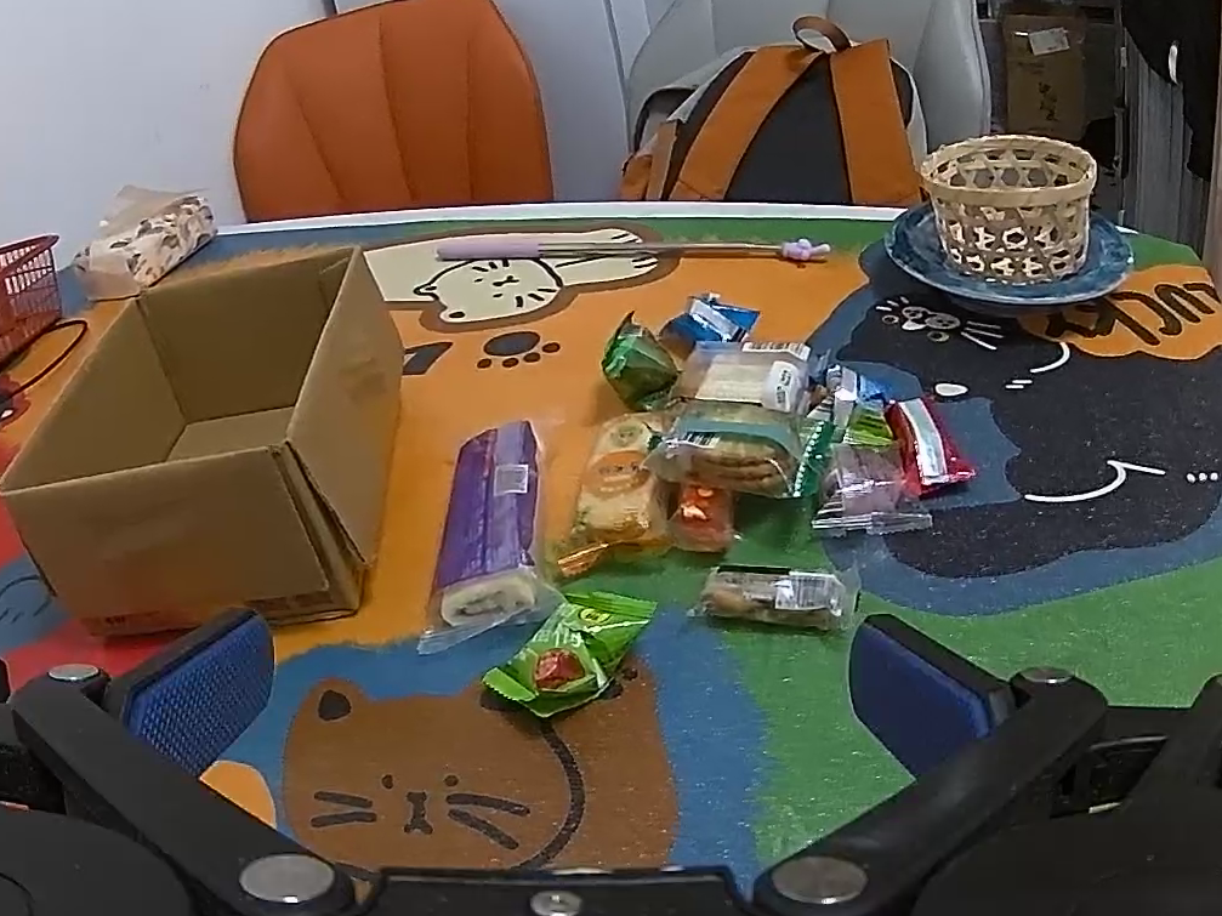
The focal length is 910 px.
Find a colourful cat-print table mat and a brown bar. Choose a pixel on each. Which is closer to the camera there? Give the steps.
Colourful cat-print table mat: pixel (1078, 642), depth ≈ 30.4 cm
Brown bar: pixel (773, 595), depth ≈ 34.3 cm
Compare the depths: 30.4 < 34.3
Closer: colourful cat-print table mat
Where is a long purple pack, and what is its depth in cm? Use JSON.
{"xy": [490, 521], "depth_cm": 39.7}
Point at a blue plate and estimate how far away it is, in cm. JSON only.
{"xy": [1107, 260], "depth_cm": 48.2}
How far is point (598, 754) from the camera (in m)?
0.32
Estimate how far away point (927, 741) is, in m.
0.10
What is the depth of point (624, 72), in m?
1.31
